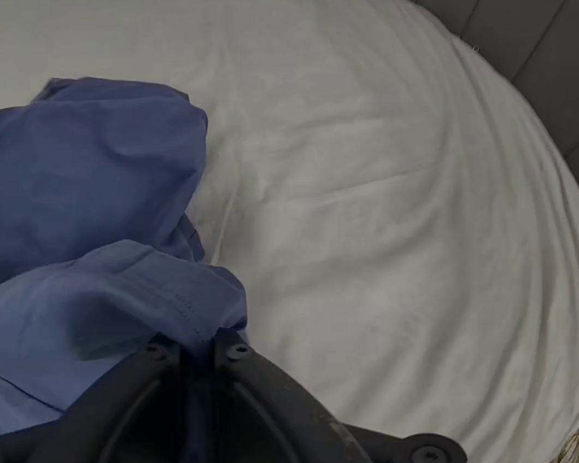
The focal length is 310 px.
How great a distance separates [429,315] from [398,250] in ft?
0.21

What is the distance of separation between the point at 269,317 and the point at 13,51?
1.716 ft

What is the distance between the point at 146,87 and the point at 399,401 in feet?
1.16

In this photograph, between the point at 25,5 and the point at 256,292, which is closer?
the point at 256,292

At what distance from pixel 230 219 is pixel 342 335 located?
130 mm

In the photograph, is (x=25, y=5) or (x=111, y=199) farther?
(x=25, y=5)

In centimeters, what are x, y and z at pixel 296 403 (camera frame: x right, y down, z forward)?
(0.4, 4.2, 7.0)

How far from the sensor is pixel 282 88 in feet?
1.11

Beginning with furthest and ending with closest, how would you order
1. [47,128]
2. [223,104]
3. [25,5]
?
[25,5], [223,104], [47,128]

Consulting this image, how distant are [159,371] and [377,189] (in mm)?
270

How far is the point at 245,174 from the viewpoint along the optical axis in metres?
0.27

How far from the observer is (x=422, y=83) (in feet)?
1.33

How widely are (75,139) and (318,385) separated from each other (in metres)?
0.28

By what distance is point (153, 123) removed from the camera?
0.770ft

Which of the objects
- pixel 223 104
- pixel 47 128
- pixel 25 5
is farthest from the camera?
pixel 25 5

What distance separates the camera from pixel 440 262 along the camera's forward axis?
0.934ft

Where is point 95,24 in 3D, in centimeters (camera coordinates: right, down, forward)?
(-28.7, -32.7, 34.4)

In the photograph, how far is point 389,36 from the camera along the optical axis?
0.46 meters

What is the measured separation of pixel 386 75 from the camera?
1.298 ft

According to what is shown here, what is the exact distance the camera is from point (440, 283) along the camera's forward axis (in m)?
0.28

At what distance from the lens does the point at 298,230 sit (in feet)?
0.86

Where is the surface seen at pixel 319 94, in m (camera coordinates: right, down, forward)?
(0.041, -0.158, 0.345)

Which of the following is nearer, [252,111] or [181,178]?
[181,178]
